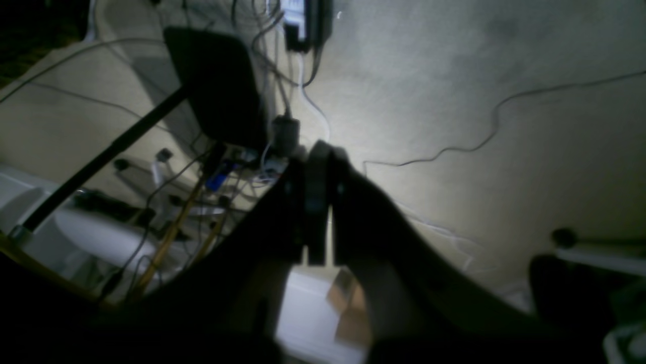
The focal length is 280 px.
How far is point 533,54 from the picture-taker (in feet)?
1.180

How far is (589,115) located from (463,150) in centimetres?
16.9

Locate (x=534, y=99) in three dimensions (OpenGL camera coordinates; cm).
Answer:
(30.6, 12.0, -39.5)

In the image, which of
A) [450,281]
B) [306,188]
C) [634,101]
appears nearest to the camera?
[450,281]

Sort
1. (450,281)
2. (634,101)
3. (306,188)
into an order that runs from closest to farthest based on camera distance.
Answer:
(450,281)
(306,188)
(634,101)

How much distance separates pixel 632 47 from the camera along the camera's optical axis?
1.063 feet

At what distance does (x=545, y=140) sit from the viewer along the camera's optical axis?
0.435 metres

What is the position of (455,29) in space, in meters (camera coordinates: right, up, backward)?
(0.176, 0.202, -0.364)

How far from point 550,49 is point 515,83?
0.053 meters

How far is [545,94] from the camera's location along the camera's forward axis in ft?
1.272

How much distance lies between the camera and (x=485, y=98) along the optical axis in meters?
0.416

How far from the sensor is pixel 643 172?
0.427 metres

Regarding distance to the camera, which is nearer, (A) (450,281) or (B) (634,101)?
(A) (450,281)

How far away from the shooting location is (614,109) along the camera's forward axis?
0.376 metres

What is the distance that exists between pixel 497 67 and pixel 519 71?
0.027m

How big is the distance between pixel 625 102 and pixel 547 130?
0.090m

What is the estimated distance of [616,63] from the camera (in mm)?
340

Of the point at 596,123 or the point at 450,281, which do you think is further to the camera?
the point at 596,123

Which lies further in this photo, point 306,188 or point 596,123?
point 596,123

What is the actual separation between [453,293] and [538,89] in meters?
0.460

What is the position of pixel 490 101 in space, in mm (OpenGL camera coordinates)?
(254, 122, -416)

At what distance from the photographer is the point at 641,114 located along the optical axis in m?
0.370
